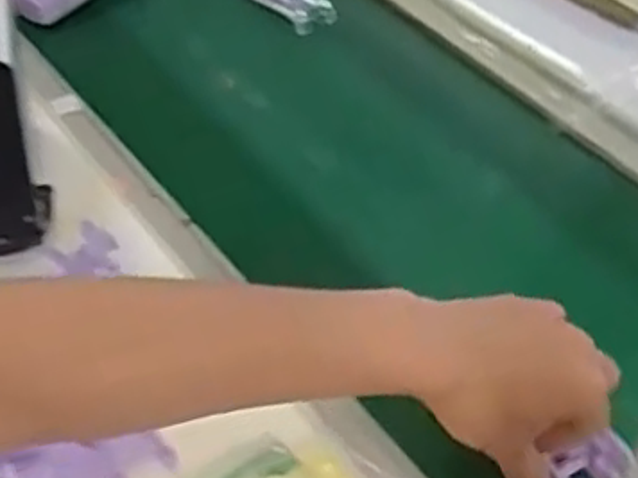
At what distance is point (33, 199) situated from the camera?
602 mm

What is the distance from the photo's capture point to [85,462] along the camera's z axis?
19.67 inches

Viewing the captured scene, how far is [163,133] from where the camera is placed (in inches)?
30.37

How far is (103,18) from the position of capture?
0.868 metres

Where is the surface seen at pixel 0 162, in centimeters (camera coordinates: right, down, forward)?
(-18.2, -4.4, 56.4)

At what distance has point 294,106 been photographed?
0.777 metres

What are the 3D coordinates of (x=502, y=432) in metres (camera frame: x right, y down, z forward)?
(0.087, 0.093, 0.499)

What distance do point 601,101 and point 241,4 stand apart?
32.0cm

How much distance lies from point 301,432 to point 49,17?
0.458 m

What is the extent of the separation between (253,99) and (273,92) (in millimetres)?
19

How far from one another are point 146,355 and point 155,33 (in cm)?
53.9

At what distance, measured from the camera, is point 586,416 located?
0.520 m

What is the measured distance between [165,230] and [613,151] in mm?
342

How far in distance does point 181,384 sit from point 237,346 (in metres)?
0.027

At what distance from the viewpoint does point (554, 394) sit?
49.6 cm

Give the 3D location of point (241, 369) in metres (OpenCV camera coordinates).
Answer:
(-0.032, 0.053, 0.408)

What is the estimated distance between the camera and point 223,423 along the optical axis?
0.530m

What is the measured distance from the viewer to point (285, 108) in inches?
30.56
